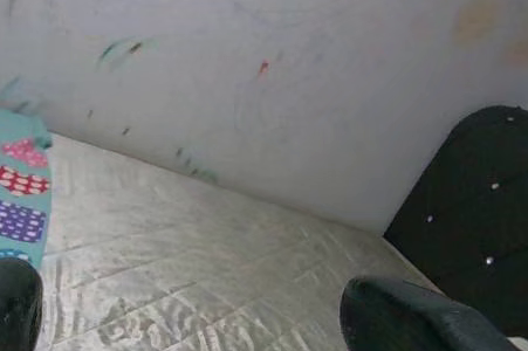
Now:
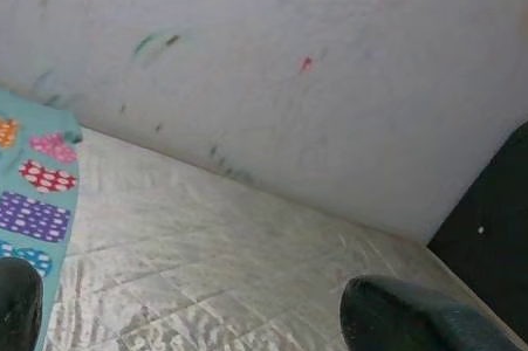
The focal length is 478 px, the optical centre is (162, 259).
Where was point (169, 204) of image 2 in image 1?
[139, 203]
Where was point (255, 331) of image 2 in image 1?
[226, 318]
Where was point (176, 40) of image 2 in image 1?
[139, 47]
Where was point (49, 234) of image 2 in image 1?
[27, 235]
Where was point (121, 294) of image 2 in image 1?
[98, 288]
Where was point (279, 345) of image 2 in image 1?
[248, 330]
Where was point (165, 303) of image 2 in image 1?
[141, 295]
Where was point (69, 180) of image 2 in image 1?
[42, 184]
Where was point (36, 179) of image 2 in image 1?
[10, 184]
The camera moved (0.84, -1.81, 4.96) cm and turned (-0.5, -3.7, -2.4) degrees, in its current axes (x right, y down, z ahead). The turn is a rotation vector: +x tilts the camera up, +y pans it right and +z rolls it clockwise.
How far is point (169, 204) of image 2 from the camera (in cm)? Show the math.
In image 1: (139, 203)
Lens distortion: small
Without the rotation = (139, 203) rotated by (0.5, 3.7, 2.4) degrees = (172, 199)
Shift in y = 199 − 204 = -5 px, too small to triangulate
Depth by eye ≈ 114.4 cm
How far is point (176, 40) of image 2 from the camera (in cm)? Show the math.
In image 1: (139, 47)
Lens distortion: small
Without the rotation = (139, 47) rotated by (0.5, 3.7, 2.4) degrees = (179, 42)
Shift in x = 179 − 176 = 3 px, too small to triangulate
Depth by eye ≈ 130.4 cm
